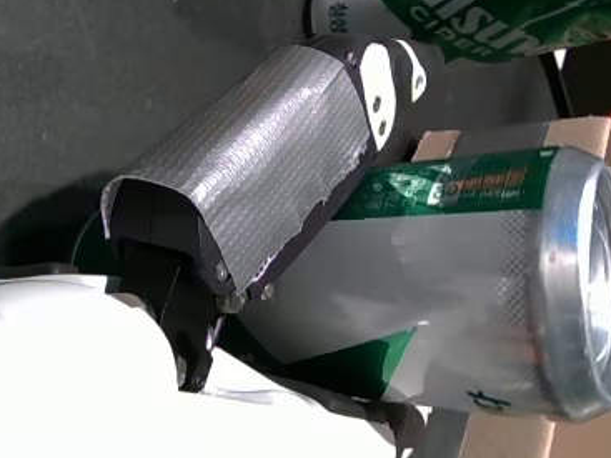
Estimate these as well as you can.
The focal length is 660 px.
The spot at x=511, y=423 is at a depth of 20.9 centimeters.
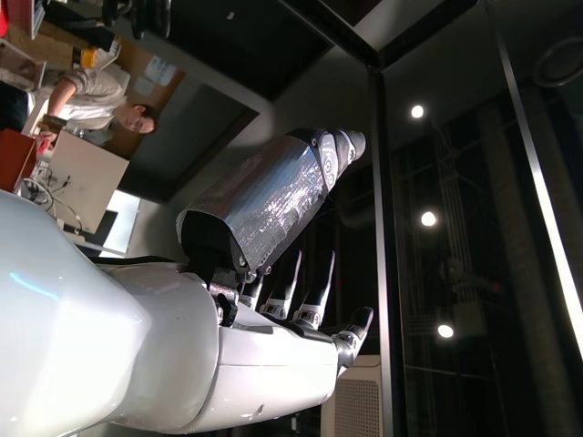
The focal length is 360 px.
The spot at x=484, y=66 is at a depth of 324.8 centimeters.
